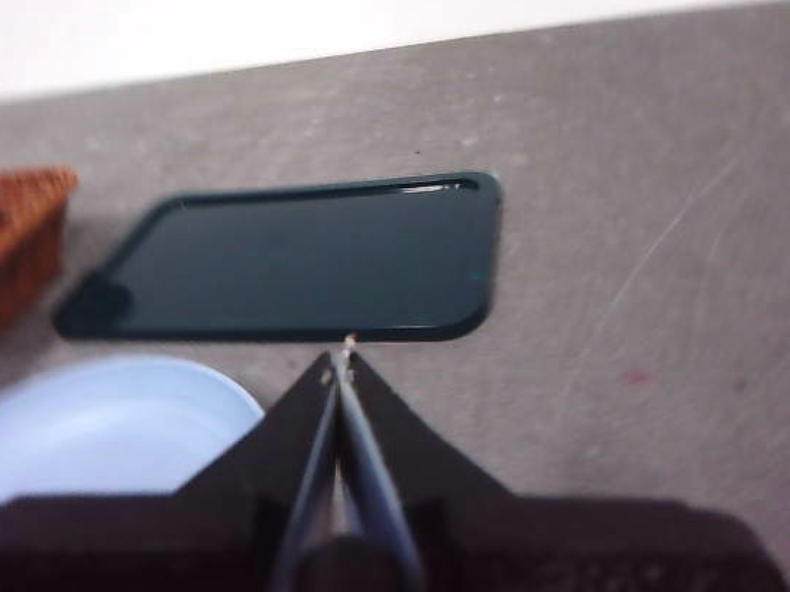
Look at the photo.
The end effector points straight at the plate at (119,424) after shifting 4.4 in to the left and 5.3 in down.
Along the tool axis, the plate sits beyond the tool tip by 6.8 in.
